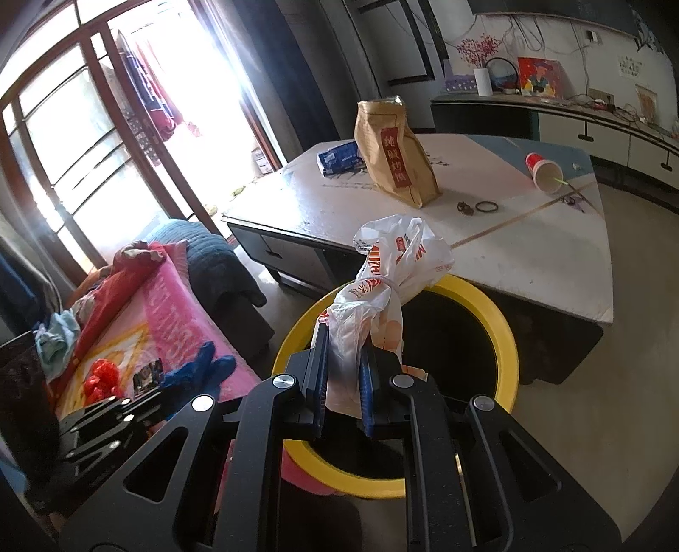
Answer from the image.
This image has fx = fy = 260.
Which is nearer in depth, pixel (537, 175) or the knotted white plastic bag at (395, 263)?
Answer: The knotted white plastic bag at (395, 263)
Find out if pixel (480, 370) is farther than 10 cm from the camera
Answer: Yes
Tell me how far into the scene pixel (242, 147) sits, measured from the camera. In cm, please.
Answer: 252.9 cm
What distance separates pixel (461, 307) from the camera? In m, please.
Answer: 0.282 m
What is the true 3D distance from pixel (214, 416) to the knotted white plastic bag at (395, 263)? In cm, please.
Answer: 13.4 cm
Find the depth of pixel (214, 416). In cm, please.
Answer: 6.2 cm
